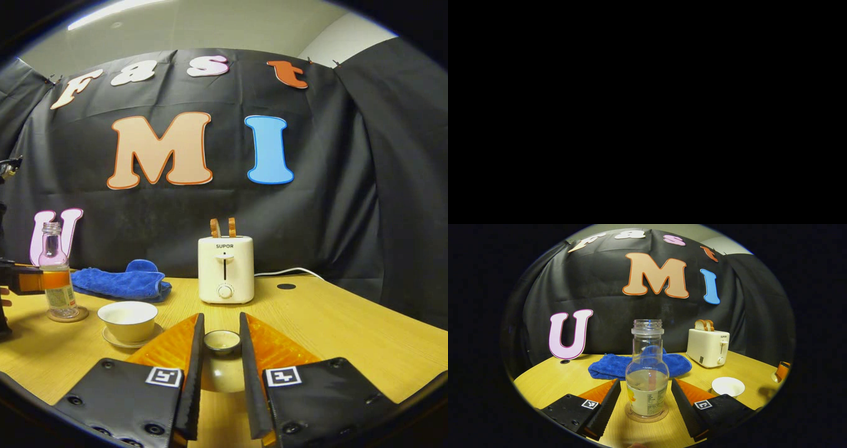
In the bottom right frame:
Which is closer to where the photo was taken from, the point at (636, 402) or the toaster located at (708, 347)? point at (636, 402)
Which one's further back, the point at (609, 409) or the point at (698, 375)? point at (698, 375)
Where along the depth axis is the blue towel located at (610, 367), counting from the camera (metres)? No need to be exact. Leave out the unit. 0.31
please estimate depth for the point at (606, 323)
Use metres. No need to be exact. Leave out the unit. 0.49
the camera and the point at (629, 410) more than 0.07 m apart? Yes.
